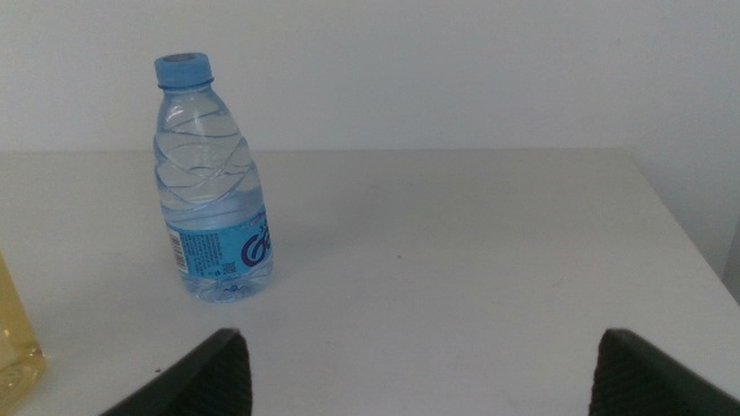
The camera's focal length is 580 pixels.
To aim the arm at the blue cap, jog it 12.9 cm to the left and 3.1 cm up.
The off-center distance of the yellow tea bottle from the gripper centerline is 22.0 cm to the left.
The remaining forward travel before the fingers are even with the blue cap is 24.6 cm.
